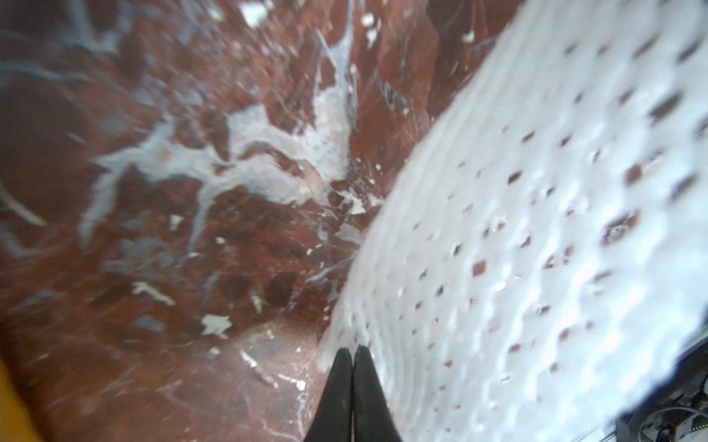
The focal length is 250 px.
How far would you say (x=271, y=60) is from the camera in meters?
0.07

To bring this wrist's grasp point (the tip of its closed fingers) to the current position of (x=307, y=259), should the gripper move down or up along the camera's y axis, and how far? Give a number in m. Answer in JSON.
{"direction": "up", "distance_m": 0.037}

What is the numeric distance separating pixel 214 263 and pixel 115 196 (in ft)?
0.11

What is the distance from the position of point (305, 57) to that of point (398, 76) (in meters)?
0.03

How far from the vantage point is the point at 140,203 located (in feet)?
0.24

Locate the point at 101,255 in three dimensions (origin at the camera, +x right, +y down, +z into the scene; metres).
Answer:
(-0.077, 0.010, 0.076)

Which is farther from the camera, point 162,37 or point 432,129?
point 432,129

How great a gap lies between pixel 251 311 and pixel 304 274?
0.02 m

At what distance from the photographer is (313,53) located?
74mm

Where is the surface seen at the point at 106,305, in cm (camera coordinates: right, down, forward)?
(-8.0, 2.6, 8.0)

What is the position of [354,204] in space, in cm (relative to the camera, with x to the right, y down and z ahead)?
(0.1, -0.5, 9.1)

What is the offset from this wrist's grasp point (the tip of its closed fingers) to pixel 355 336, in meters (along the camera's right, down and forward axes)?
(0.001, -0.008, 0.000)

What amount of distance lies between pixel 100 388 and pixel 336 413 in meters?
0.09

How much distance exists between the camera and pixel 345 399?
7.0 centimetres

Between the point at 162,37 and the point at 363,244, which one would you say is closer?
the point at 162,37

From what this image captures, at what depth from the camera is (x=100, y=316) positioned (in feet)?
0.27

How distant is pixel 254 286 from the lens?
0.09 metres

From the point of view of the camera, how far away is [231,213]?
3.20 inches

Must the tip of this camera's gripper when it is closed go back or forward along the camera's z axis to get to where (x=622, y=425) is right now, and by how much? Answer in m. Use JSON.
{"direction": "forward", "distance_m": 0.100}

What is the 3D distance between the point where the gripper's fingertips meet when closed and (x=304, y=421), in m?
0.05

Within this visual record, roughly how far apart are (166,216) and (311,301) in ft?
0.18

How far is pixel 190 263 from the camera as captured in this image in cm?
8.3

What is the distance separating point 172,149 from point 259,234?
0.03 metres

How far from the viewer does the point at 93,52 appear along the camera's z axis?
6.2 centimetres
